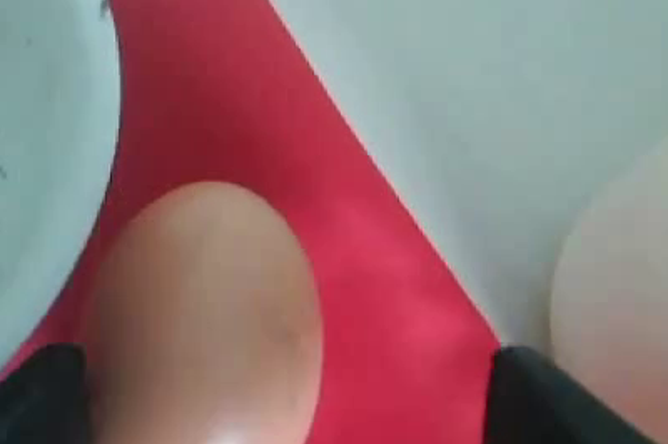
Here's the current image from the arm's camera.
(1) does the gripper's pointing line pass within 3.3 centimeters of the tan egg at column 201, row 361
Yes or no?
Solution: yes
